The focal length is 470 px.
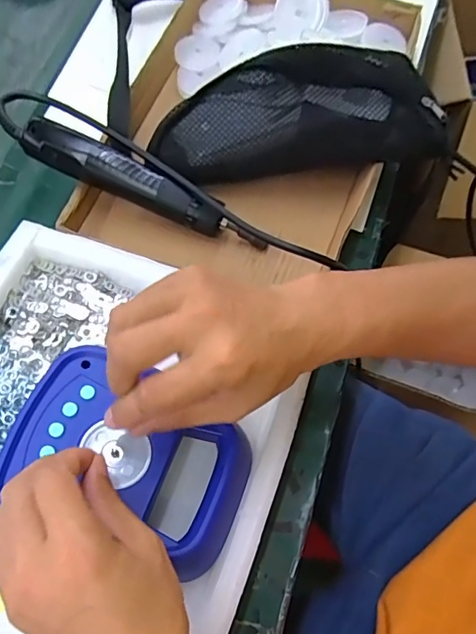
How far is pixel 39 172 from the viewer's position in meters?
0.53

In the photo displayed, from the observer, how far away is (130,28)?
66.6cm

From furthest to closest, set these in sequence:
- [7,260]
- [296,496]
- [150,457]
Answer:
[7,260] > [296,496] > [150,457]

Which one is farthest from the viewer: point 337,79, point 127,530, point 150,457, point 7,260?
point 337,79

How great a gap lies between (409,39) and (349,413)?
0.42 meters

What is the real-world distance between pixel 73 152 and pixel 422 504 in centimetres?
52.1

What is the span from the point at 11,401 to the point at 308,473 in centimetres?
25.4

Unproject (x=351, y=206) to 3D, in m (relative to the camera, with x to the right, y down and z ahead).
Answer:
(0.103, -0.094, 0.507)

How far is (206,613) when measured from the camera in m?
0.29

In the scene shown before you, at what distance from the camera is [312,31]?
24.16 inches

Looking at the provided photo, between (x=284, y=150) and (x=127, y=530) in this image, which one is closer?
(x=127, y=530)

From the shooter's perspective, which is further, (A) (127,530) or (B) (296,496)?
(B) (296,496)

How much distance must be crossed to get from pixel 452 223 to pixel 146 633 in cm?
104.4

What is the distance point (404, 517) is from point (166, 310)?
41.3cm

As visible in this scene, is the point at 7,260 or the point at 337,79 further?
the point at 337,79

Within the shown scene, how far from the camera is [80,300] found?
426 millimetres

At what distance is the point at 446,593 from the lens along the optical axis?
39.8 centimetres

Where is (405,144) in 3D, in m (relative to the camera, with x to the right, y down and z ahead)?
(0.147, -0.145, 0.503)

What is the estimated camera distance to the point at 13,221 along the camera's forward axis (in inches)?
20.13

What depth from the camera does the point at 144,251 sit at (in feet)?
1.66

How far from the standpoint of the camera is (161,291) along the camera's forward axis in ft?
0.94

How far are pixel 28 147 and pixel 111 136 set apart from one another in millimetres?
79

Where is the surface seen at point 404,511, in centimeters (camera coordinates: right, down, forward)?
(18.9, 23.0, 53.3)
